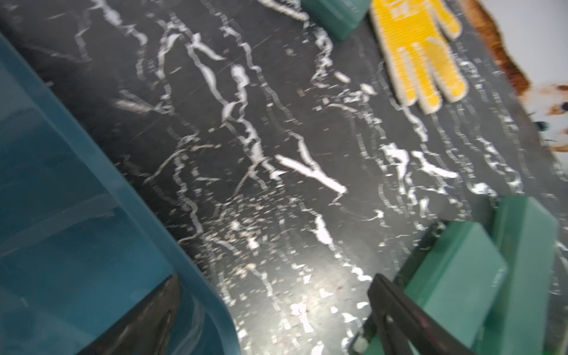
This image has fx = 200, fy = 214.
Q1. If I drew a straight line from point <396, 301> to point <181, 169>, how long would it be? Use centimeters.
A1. Somewhere around 16.2 cm.

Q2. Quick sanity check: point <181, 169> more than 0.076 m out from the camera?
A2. Yep.

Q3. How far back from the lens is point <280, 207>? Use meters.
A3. 0.184 m, roughly.

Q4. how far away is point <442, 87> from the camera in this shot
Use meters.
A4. 0.256 m from the camera.

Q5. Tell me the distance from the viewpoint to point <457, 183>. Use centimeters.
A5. Roughly 25.3 cm.

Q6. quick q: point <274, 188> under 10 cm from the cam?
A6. Nope.

